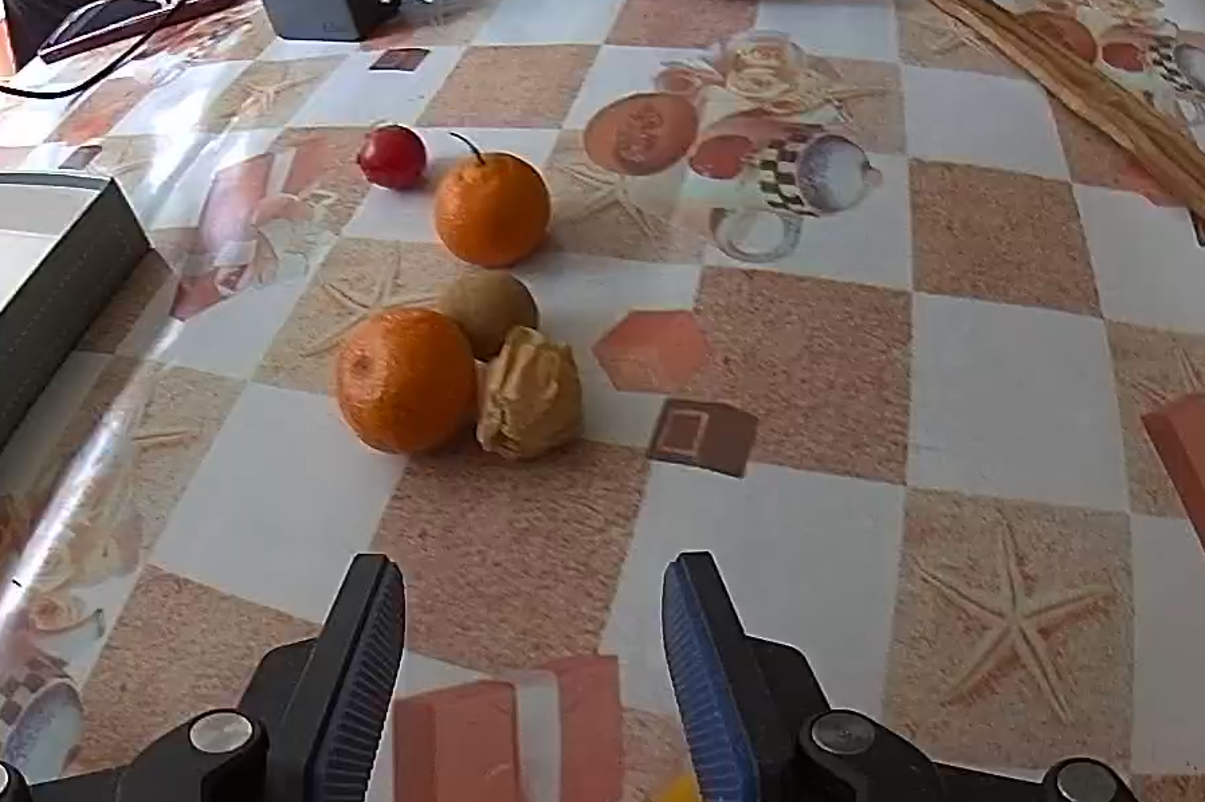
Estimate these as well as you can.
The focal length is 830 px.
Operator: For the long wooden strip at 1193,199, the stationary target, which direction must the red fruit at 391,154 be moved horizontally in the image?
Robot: Right.
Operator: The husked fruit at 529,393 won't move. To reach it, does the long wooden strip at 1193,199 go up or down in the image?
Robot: Down.
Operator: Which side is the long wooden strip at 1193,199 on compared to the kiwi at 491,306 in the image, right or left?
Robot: Right.
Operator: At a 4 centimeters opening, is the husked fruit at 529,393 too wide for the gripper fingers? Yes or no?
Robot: No.
